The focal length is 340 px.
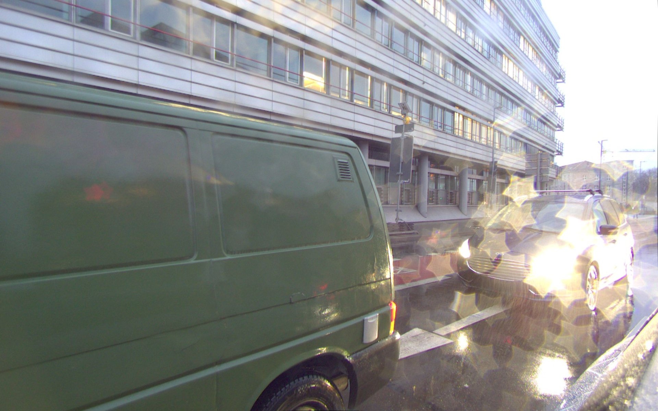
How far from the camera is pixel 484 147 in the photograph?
26.2 meters

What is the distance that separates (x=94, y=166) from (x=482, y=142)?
27932 millimetres

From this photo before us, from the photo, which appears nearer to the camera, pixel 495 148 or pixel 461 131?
pixel 461 131

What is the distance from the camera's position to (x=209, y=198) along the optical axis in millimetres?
1272

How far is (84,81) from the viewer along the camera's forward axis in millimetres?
1221

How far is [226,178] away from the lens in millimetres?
1343

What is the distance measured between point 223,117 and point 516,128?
35.5m

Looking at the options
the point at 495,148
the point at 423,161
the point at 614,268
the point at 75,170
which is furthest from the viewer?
the point at 495,148

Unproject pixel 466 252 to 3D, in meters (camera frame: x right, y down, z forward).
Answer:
(2.32, 0.80, 5.54)

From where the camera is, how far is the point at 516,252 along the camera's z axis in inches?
191

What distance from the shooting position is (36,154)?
1.00 meters

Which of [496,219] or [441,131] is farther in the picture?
[441,131]

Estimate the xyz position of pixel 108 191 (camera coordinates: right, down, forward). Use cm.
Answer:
(-69, -3, 109)

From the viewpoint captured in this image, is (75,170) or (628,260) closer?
(75,170)

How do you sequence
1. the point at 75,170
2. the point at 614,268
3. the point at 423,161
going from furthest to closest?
1. the point at 423,161
2. the point at 614,268
3. the point at 75,170

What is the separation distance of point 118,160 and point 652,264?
38.7ft

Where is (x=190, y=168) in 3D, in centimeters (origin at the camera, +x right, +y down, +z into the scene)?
(-50, -12, 127)

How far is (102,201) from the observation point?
1.05 m

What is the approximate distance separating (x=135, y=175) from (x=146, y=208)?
0.37 ft

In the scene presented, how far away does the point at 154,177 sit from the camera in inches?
51.5

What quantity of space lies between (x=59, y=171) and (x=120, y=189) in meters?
0.16

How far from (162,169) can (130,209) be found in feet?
0.58

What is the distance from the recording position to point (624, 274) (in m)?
6.28
